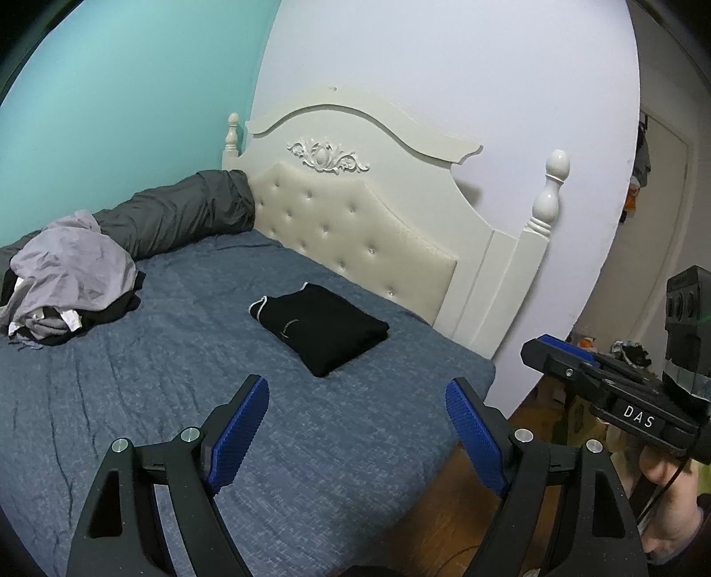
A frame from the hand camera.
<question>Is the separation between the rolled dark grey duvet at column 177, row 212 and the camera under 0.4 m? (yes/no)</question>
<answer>no</answer>
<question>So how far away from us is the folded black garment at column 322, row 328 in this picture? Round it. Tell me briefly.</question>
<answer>Estimated at 0.65 m.</answer>
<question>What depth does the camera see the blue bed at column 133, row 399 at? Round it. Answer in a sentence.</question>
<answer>The depth is 0.42 m.</answer>
